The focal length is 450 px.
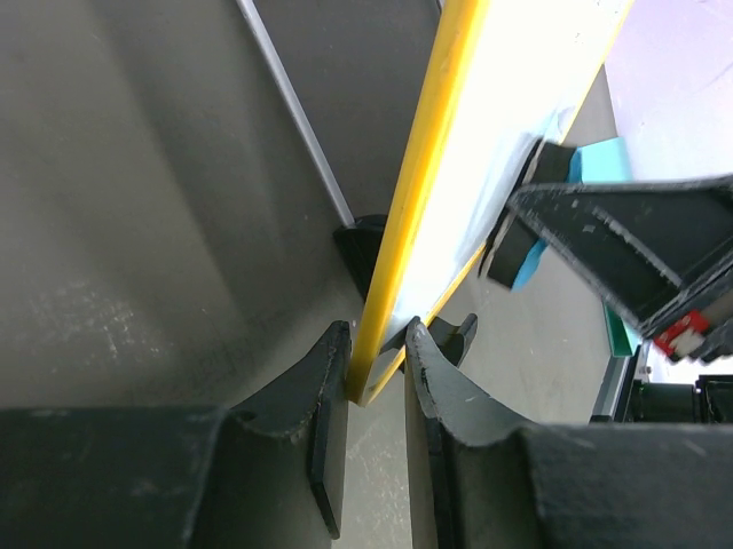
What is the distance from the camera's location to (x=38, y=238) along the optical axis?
99 mm

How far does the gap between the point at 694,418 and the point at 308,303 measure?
489 millimetres

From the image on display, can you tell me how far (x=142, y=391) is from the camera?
4.44 inches

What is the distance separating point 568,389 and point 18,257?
1.242ft

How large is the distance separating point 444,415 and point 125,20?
0.13 m

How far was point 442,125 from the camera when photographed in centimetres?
8.4

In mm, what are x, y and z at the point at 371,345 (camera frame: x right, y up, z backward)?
(0, -18, -116)

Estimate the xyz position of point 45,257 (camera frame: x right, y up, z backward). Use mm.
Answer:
(-73, 4, -99)

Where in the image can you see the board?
(527,80)

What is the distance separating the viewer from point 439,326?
0.19 m

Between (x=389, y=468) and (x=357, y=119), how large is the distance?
14.8cm

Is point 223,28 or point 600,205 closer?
point 223,28

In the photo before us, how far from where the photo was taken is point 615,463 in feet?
0.10

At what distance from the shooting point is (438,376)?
9.6cm

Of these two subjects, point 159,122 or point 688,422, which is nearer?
point 159,122

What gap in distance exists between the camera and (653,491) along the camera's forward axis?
0.03 m

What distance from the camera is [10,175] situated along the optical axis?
96 mm

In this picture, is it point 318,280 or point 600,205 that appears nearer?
point 318,280
